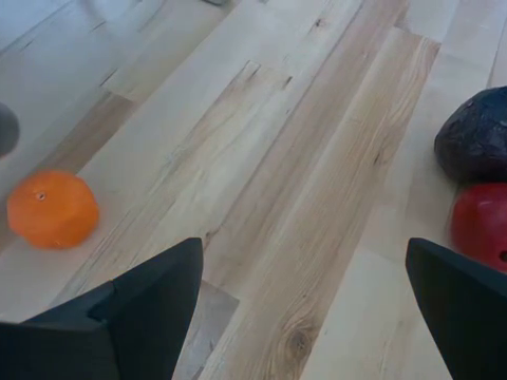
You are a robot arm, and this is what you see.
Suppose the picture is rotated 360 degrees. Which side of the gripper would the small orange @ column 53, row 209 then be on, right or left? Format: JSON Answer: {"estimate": "left"}
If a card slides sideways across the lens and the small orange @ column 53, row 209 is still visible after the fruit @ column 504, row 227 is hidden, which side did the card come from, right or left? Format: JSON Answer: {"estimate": "right"}
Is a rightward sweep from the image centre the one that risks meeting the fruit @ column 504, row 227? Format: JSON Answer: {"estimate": "yes"}
